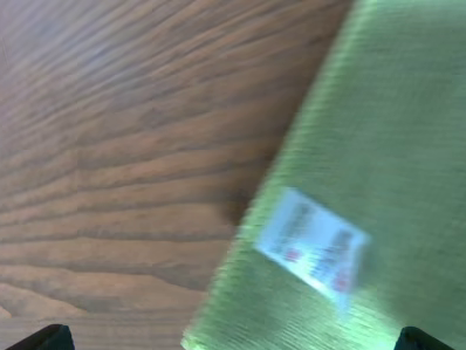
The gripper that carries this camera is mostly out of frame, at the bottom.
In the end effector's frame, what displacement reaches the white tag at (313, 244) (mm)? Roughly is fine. 26 to the right, 12 up and 30 forward
